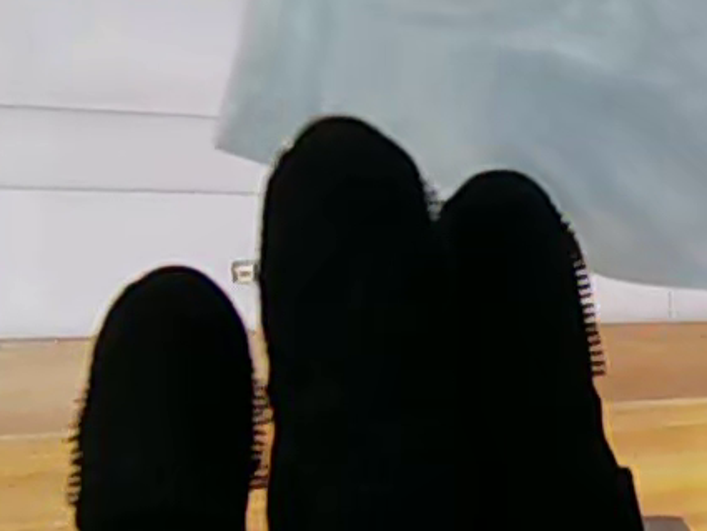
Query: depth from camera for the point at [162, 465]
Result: 4.1 inches
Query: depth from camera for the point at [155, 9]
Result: 13.1 inches
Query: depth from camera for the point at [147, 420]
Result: 4.2 inches
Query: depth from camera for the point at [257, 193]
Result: 13.4 inches
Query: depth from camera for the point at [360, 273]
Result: 3.6 inches
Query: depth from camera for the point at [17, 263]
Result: 13.0 inches
